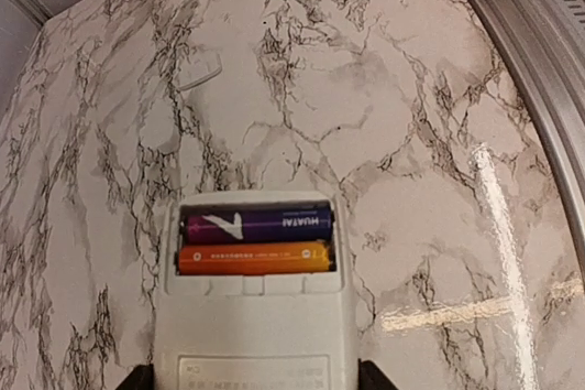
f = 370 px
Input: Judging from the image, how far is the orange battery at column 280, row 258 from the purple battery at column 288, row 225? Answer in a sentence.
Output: Measured in 3D, the distance from the orange battery at column 280, row 258 to the purple battery at column 288, row 225 is 1.1 centimeters.
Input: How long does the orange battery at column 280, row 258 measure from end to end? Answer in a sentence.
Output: At its longest, the orange battery at column 280, row 258 measures roughly 4.2 centimeters.
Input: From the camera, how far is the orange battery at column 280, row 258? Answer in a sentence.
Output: The image puts the orange battery at column 280, row 258 at a depth of 10.1 centimeters.
